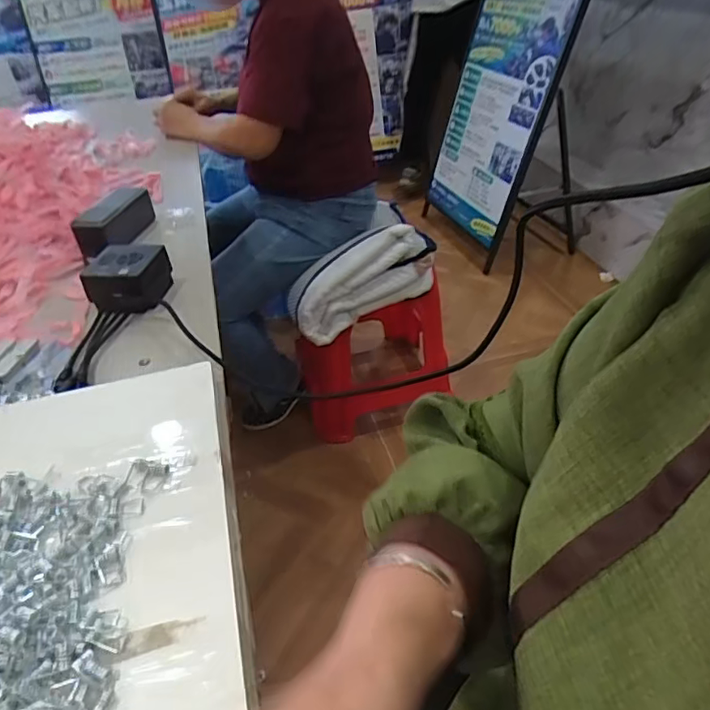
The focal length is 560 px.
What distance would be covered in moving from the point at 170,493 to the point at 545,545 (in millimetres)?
262

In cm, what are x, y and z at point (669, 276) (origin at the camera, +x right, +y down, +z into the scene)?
(12.8, -3.2, 22.8)

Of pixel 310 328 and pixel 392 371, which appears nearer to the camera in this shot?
pixel 310 328

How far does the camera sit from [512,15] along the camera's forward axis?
1.802 metres

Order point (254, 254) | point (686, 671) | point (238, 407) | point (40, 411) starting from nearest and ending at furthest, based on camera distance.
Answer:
point (686, 671) → point (40, 411) → point (254, 254) → point (238, 407)

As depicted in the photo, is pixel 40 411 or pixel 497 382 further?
pixel 497 382

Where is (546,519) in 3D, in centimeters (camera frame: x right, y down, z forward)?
(8.4, 7.2, 24.4)

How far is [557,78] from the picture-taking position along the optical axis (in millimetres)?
1701

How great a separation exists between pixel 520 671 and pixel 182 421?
30.5 cm

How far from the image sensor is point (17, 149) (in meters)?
0.859

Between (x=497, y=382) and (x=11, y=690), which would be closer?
(x=11, y=690)

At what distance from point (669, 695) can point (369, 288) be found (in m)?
1.007

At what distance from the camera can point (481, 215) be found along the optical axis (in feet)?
6.844

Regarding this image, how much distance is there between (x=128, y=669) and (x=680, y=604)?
0.886 ft

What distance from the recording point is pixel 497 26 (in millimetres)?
1896

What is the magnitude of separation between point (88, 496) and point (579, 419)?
0.327 m

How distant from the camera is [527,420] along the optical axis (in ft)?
0.997

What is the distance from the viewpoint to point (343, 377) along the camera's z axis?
1.639 metres

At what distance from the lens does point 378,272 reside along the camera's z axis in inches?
45.27

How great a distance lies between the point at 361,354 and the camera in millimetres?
1762

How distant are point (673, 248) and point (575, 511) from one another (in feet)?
0.379

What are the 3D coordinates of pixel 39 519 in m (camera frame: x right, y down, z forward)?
(-0.211, 0.110, 0.374)

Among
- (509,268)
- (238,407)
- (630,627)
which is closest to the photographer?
(630,627)
